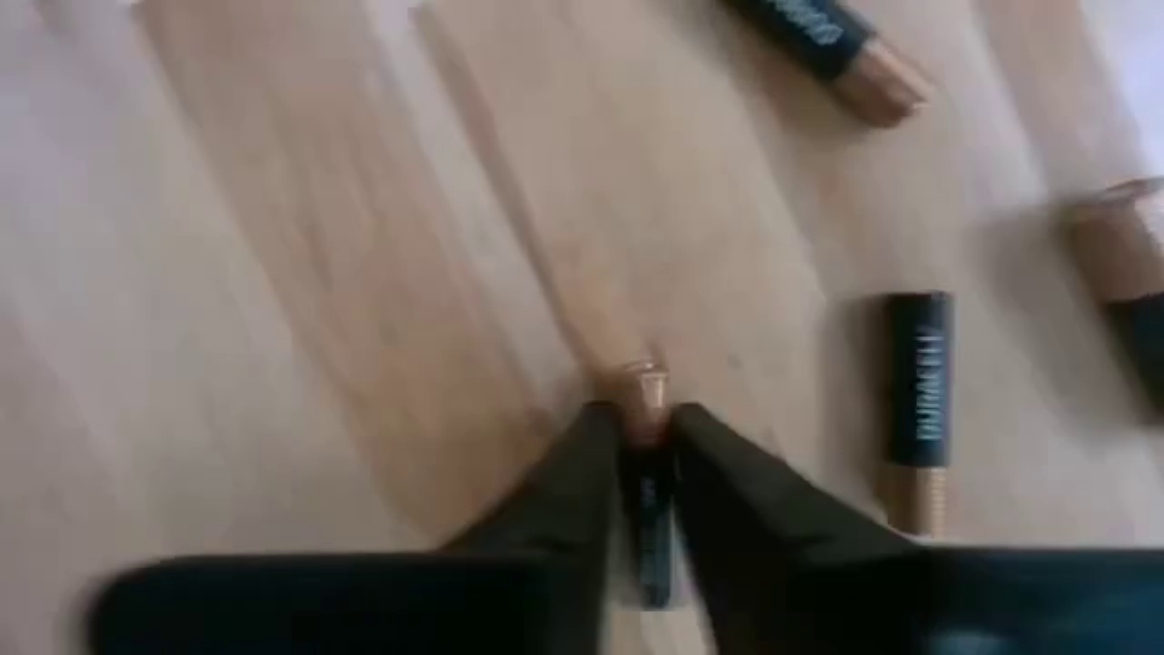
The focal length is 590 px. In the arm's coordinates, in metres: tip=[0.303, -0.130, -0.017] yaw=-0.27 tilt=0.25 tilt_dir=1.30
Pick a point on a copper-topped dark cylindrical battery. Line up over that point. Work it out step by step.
Copper-topped dark cylindrical battery: at (1117, 221)
Where the gripper would land: (650, 429)
Gap right in the image ≈ 0.077 m
Gap up in the image ≈ 0.038 m
Image right, in the arm's axes = (cos(yaw), sin(yaw)) = (cos(-0.27), sin(-0.27)) = (0.964, -0.267)
Image up, in the arm's axes = (-sin(yaw), cos(yaw)) = (0.267, 0.964)
Move = gap right * image right + gap up * image up = 0.077 * (0.964, -0.267) + 0.038 * (0.267, 0.964) = (0.084, 0.016) m
Target = tip + move = (0.303, -0.130) + (0.084, 0.016) = (0.387, -0.114) m
Distance to move = sqrt(0.084^2 + 0.016^2) = 0.086 m
Lined up before the move (within 0.02 m)? 0.086 >= 0.02, so no
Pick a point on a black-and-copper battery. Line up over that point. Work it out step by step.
Black-and-copper battery: at (919, 312)
Where the gripper would land: (650, 429)
Gap right in the image ≈ 0.043 m
Gap up in the image ≈ 0.022 m
Image right, in the arm's axes = (cos(yaw), sin(yaw)) = (cos(-0.27), sin(-0.27)) = (0.964, -0.267)
Image up, in the arm's axes = (-sin(yaw), cos(yaw)) = (0.267, 0.964)
Move = gap right * image right + gap up * image up = 0.043 * (0.964, -0.267) + 0.022 * (0.267, 0.964) = (0.047, 0.010) m
Target = tip + move = (0.303, -0.130) + (0.047, 0.010) = (0.350, -0.120) m
Distance to move = sqrt(0.047^2 + 0.010^2) = 0.048 m
Lined up before the move (within 0.02 m)? 0.048 >= 0.02, so no
